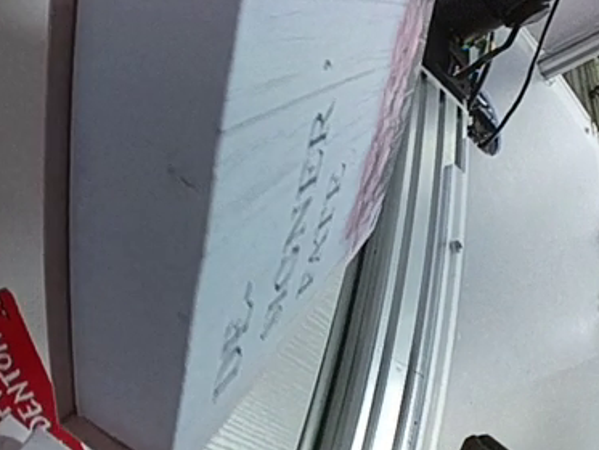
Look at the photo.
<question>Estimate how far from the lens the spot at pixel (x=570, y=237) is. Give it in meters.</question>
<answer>Roughly 0.683 m.</answer>
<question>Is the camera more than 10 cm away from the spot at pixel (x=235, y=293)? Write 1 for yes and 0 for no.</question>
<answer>1</answer>
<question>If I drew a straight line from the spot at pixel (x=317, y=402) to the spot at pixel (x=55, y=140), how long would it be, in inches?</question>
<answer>Roughly 10.4 in.</answer>
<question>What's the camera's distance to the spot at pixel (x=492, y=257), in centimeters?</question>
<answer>Roughly 51.1 cm.</answer>
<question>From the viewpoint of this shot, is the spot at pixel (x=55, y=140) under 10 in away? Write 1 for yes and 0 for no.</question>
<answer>1</answer>
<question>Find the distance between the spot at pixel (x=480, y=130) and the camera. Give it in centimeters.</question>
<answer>Roughly 56.2 cm.</answer>
